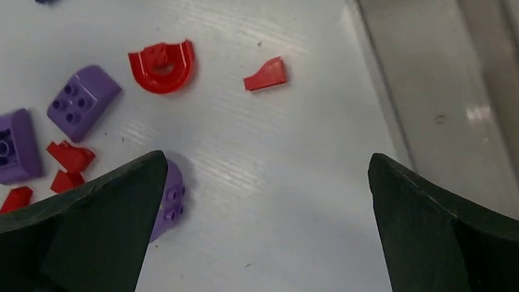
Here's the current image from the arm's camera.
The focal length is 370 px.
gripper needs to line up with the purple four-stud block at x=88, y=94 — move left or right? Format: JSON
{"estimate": "left"}

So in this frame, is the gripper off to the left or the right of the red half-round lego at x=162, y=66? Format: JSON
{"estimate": "right"}

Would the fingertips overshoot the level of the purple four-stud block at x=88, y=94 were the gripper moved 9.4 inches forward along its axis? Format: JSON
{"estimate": true}

